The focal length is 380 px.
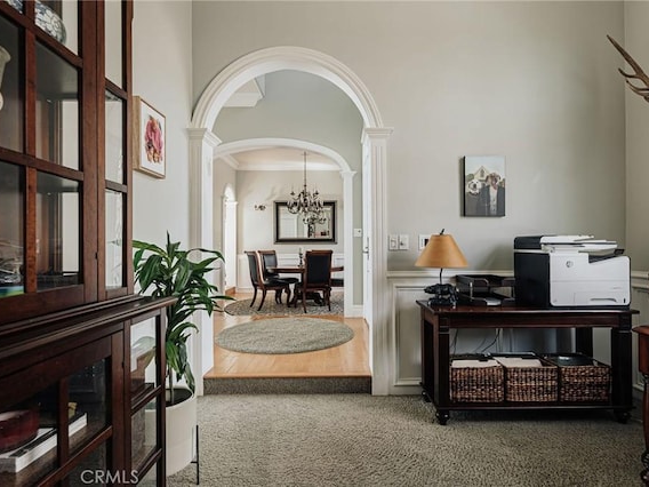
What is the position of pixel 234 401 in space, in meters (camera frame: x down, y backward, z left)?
(1.15, -2.75, 0.66)

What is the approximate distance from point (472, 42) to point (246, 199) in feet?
20.6

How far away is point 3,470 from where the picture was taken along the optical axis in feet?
2.53

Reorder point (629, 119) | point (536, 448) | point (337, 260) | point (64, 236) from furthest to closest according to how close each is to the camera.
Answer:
point (337, 260) > point (629, 119) > point (536, 448) > point (64, 236)

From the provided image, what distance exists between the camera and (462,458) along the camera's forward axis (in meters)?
2.01

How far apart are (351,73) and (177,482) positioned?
281 centimetres

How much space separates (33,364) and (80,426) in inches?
12.2

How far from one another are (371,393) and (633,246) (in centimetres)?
222

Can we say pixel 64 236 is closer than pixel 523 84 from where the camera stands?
Yes

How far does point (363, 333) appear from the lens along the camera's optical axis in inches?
172

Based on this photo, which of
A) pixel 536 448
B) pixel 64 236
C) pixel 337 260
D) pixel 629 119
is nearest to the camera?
pixel 64 236

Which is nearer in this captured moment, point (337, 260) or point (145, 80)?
point (145, 80)

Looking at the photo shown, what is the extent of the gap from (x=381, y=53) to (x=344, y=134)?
2066 millimetres

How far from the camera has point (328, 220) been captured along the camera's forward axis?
8400 millimetres

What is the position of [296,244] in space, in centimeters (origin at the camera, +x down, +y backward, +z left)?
(1, -840, 63)

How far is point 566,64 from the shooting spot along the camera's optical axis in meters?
2.88

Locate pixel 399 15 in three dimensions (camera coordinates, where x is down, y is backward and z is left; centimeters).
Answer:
(-174, -289, -57)

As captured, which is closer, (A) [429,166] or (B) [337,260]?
(A) [429,166]

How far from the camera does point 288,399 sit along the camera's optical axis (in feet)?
9.06

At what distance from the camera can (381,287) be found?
285cm

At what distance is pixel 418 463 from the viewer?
1.97m

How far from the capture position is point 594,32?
113 inches

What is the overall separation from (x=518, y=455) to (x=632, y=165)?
89.0 inches
